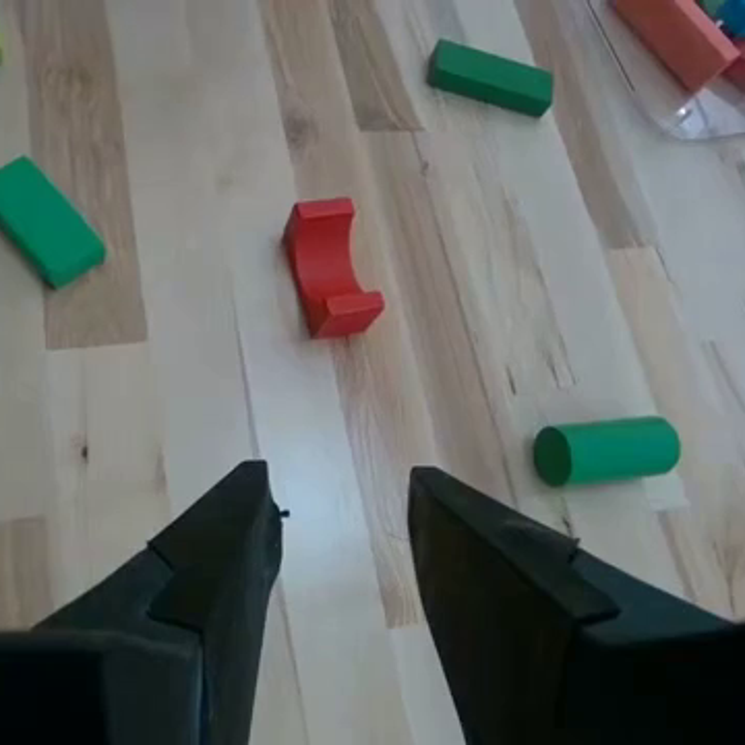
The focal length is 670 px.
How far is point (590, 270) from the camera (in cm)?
38.0
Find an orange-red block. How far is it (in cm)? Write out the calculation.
Location: (340, 307)
Endpoints: (313, 201), (351, 334)
Size in the image = √((351 - 313)² + (334 - 201)²) = 138 px
True size ≈ 6.6 cm
Depth = focal length × true size / size in the image = 670 × 6.6 / 138 = 32.0 cm
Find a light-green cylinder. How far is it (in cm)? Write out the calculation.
Location: (626, 448)
Endpoints: (534, 458), (678, 444)
Size in the image = √((678 - 534)² + (458 - 444)²) = 145 px
True size ≈ 6.8 cm
Depth = focal length × true size / size in the image = 670 × 6.8 / 145 = 31.4 cm
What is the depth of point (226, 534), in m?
0.079
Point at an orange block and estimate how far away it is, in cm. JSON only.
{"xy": [686, 40], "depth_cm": 42.5}
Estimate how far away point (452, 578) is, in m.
0.081
